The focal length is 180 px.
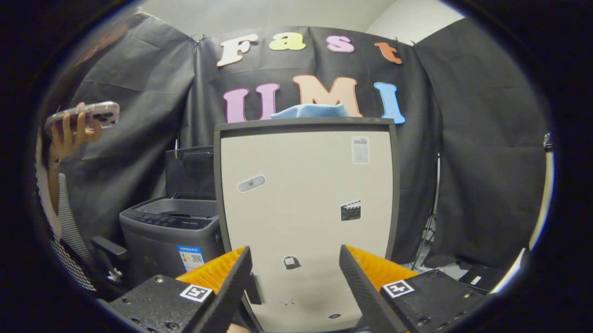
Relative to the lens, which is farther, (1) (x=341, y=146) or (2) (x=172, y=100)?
(2) (x=172, y=100)

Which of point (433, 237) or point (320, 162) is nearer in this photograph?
point (320, 162)

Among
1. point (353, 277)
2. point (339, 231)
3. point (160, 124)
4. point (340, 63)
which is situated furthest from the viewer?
point (340, 63)

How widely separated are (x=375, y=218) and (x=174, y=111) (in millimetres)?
1009

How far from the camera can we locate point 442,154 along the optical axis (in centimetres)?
87.2

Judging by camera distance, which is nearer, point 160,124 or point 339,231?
point 339,231

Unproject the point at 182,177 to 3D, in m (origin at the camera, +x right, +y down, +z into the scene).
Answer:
(-0.461, 0.046, 0.615)

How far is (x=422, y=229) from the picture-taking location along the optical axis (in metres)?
0.85

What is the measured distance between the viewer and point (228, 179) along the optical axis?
0.29m

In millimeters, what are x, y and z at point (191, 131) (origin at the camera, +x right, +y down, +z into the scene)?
(-557, -221, 820)

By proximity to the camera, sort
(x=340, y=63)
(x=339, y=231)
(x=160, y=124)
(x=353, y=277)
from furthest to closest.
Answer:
(x=340, y=63)
(x=160, y=124)
(x=339, y=231)
(x=353, y=277)

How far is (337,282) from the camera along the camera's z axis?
0.27 metres

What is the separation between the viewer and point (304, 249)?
10.94 inches

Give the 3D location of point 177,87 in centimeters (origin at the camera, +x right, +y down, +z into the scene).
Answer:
(-63.2, -49.6, 70.2)

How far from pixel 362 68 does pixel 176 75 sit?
1.03m

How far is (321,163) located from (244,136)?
0.458 ft

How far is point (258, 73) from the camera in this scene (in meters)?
0.83

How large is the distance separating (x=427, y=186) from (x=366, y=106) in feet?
2.10

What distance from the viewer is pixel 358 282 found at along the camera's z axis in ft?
0.30

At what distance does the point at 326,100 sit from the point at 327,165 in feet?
2.16

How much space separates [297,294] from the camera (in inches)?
10.61

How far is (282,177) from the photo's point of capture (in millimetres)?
288

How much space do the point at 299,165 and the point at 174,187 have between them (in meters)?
0.62
